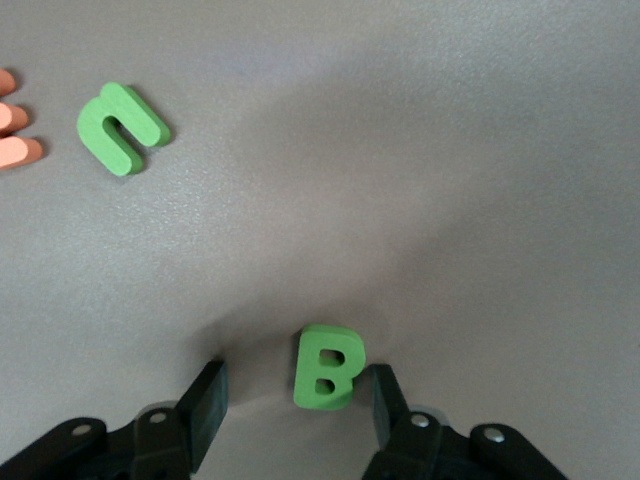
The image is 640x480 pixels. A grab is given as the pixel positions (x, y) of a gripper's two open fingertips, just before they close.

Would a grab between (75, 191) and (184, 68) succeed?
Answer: Yes

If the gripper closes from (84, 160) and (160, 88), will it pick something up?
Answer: Yes

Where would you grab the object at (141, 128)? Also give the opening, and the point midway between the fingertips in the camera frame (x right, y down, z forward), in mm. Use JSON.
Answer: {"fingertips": [[82, 177], [172, 80]], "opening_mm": 47, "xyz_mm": [-67, -39, 132]}

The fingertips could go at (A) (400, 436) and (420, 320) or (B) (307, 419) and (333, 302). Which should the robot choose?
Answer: B

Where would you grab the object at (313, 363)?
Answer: [[268, 360], [389, 367]]

